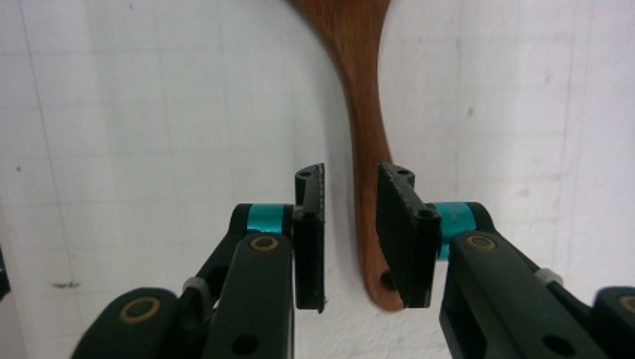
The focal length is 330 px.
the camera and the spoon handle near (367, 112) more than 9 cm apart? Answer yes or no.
yes

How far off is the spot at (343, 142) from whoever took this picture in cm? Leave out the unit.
13

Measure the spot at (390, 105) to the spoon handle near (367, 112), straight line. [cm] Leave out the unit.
1

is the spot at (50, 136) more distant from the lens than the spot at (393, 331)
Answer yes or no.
no

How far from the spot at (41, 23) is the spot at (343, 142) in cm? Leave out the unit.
12

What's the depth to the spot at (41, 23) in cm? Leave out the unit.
12

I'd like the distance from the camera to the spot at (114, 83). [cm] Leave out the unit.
12

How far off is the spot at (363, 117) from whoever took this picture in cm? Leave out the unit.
13

